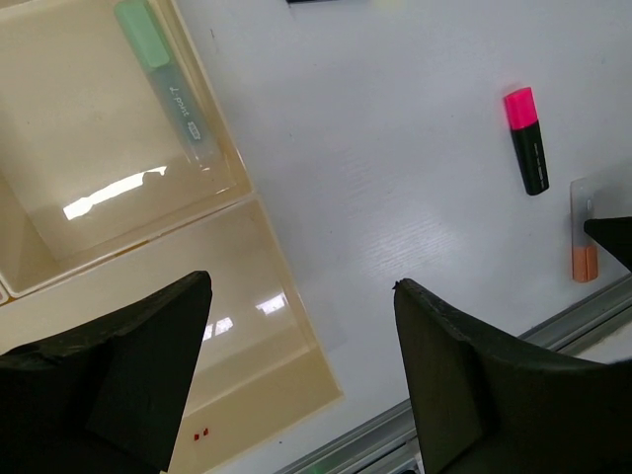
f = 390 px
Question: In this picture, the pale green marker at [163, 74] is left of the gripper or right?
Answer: Left.

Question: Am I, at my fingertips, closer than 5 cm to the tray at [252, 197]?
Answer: No.

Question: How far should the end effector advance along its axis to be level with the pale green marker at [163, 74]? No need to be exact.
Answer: 17 cm.

